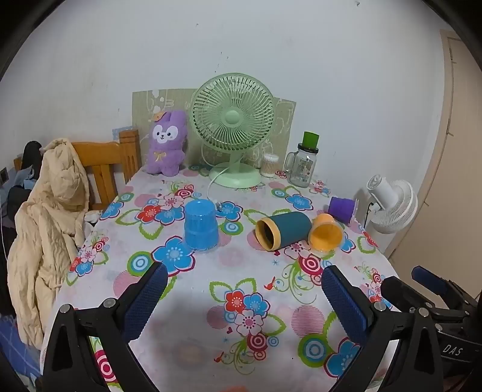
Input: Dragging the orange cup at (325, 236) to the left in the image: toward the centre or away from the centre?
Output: toward the centre
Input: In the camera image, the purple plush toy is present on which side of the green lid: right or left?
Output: left
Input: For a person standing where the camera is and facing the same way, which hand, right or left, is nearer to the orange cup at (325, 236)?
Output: right
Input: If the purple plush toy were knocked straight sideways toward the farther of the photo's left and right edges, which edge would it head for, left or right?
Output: right
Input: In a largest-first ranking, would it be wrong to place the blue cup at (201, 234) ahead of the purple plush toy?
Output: yes
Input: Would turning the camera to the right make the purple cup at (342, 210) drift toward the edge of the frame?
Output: no
